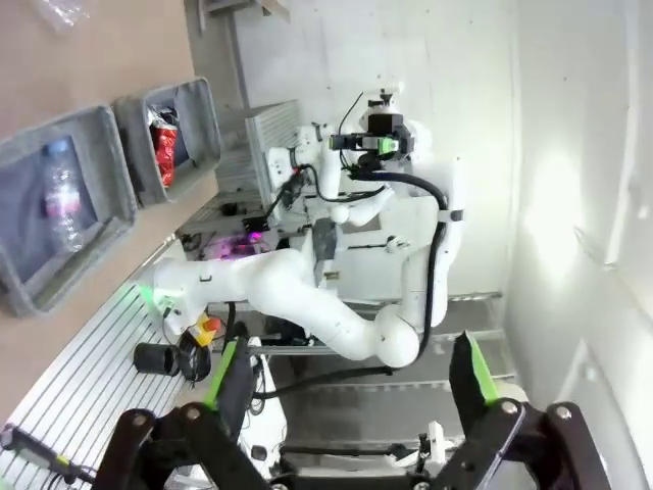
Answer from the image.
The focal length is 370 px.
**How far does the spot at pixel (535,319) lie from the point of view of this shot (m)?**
about 2.77 meters

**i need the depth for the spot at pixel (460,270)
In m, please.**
about 3.69 meters

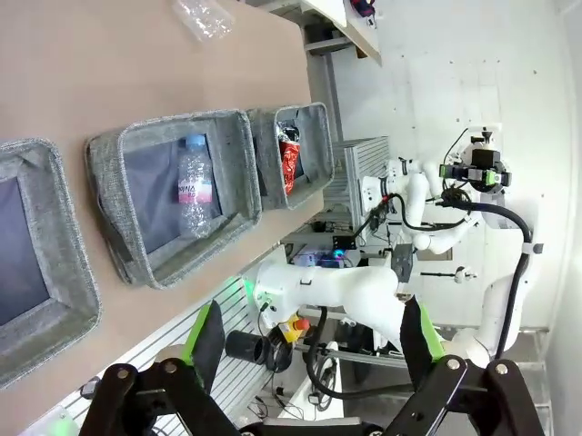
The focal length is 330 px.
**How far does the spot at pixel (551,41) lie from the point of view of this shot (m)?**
about 2.07 meters

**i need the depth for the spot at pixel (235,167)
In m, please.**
about 0.61 meters

